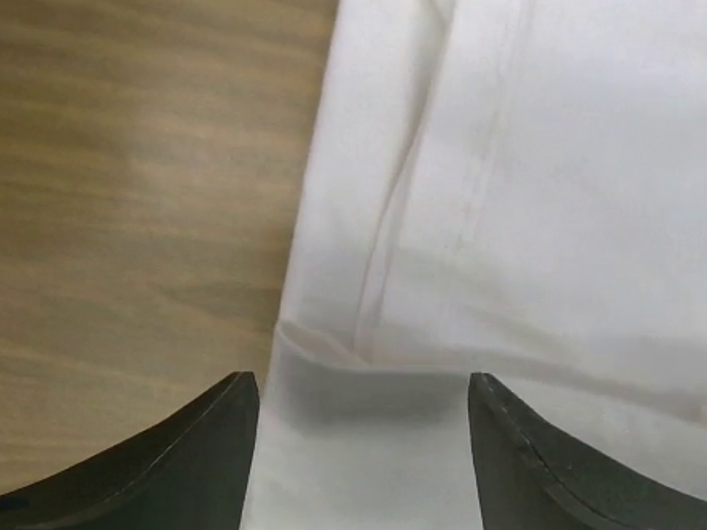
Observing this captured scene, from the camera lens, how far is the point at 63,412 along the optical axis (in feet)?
0.648

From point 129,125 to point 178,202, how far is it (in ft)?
0.082

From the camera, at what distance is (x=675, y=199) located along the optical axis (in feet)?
0.575

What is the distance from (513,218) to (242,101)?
3.25 inches

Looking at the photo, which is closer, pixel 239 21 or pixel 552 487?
pixel 552 487

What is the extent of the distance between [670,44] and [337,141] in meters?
0.096

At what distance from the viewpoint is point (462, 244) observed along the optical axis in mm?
179

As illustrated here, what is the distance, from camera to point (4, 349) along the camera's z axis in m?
0.195

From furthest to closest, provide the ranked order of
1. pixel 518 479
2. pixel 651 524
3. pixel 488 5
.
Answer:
1. pixel 488 5
2. pixel 518 479
3. pixel 651 524

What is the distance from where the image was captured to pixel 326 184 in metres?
0.178

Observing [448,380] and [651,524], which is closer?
[651,524]

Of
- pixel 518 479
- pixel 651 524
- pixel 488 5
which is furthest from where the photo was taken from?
pixel 488 5

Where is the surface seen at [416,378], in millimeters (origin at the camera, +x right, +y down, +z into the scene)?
(19, 35, 190)

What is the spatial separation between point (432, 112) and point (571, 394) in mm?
95

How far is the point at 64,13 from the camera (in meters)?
0.180

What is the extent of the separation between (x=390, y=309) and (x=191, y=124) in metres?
0.078

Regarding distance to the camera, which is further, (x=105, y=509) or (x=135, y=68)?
(x=135, y=68)

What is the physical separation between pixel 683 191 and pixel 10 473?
0.224m

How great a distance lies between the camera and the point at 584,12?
0.172m

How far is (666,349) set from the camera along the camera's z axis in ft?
0.608

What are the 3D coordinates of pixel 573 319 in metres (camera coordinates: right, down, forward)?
(0.066, 0.016, 0.184)

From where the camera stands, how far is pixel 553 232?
0.176m

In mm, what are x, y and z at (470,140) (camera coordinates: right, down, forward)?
(32, -34, 173)
